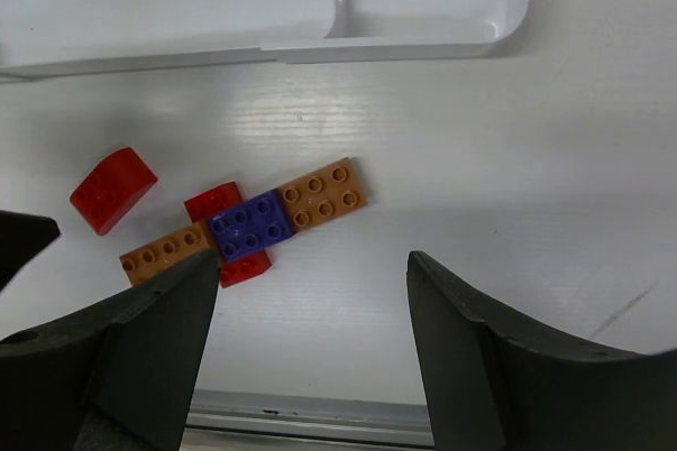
The along-axis distance from the fingertips to the white plastic tray at 46,10 works out to 214 millimeters.
Depth-wise, along the approach, the orange-brown brick at 331,191 lies in front of the fingers by 96 millimeters.
With respect to the fingers, the red square plastic brick at 121,178 is located on the left.
